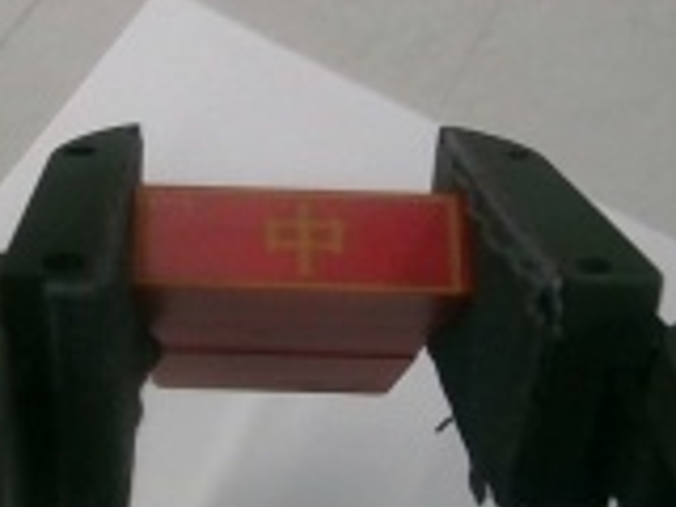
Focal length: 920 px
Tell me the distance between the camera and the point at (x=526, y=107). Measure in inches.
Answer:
8.3
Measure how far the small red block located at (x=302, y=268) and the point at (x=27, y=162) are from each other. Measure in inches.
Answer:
4.3
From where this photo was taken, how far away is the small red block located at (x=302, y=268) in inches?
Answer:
3.9
